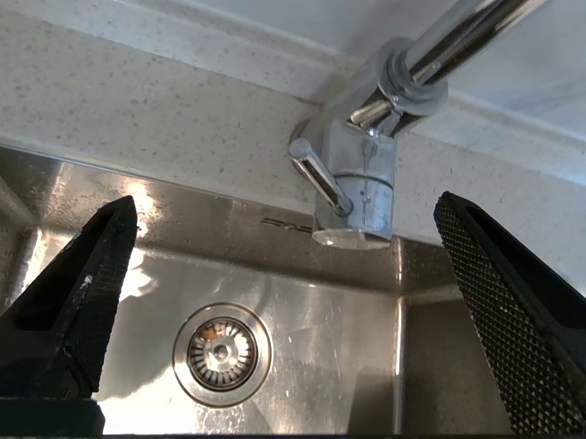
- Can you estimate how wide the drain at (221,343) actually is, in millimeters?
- ~116 mm
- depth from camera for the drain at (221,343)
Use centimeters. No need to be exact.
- ~47 cm
